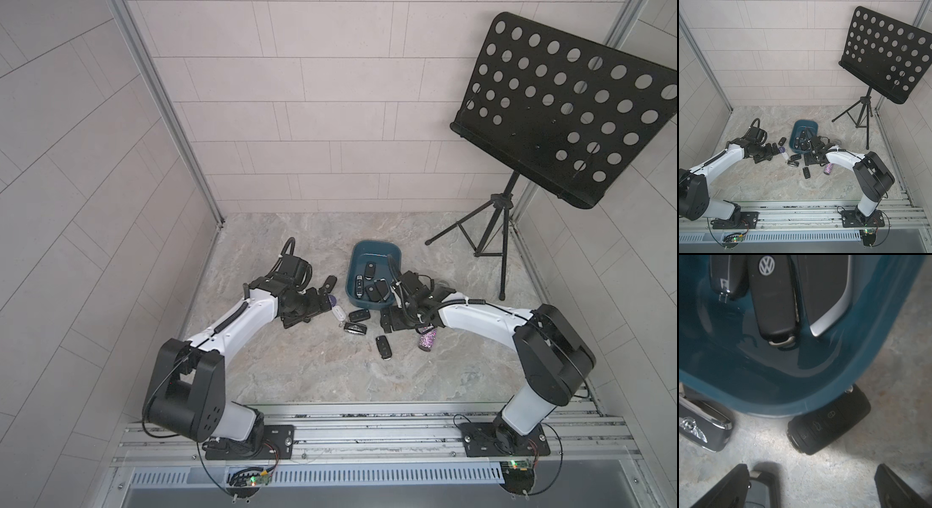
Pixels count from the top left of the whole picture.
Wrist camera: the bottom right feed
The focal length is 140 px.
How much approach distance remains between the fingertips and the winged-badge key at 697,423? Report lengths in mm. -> Approximately 41 mm
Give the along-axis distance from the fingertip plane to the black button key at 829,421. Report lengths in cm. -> Approximately 2.2 cm
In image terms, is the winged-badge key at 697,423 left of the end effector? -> Yes
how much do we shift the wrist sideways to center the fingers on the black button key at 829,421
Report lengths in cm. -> 1.3 cm right
